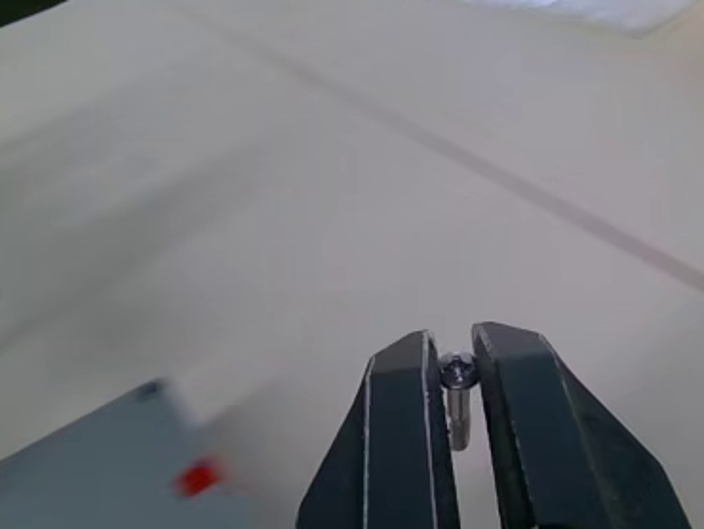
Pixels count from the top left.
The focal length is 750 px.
**Question:** Where along the depth axis is the small screw at 457,381, counting from the camera?
**Answer:** 9.5 cm.

**Question:** camera-to-spot at pixel 139,470 minus camera-to-spot at pixel 647,493?
**Answer:** 12.0 cm.

**Question:** Are the camera and the spot at pixel 86,524 less than 22 cm apart? (yes/no)
**Answer:** Yes.

